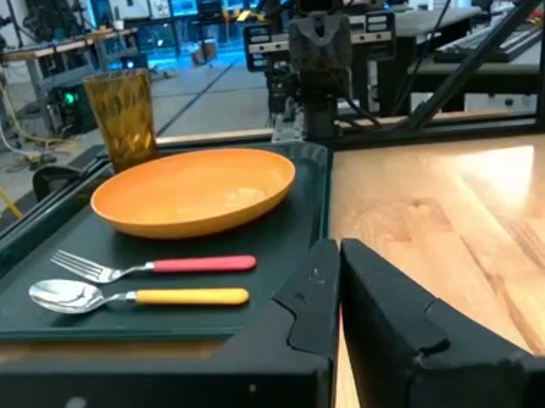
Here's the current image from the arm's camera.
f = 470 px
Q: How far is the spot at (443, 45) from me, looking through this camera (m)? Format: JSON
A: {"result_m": 1.058}
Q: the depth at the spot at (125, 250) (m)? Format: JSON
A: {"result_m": 0.507}
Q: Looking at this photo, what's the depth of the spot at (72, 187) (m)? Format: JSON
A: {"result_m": 0.668}
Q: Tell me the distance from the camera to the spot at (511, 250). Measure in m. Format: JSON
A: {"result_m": 0.411}
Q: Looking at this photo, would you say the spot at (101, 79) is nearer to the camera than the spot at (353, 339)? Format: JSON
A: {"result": false}
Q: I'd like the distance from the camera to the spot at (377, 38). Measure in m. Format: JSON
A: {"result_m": 0.586}
